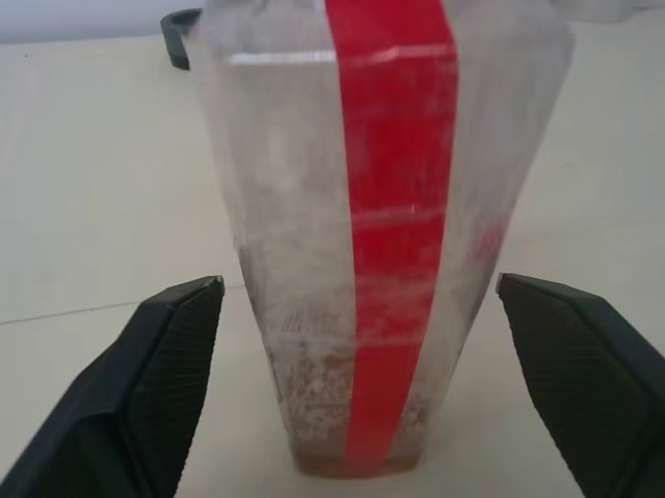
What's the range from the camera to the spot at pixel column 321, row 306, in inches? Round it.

3 inches

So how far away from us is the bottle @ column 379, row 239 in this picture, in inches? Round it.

3 inches

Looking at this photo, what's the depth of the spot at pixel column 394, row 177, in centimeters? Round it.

6 centimeters

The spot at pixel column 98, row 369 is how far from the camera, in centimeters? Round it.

6 centimeters

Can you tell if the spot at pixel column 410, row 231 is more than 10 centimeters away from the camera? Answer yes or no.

No

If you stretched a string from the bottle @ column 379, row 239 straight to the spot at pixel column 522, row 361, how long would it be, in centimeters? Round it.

4 centimeters

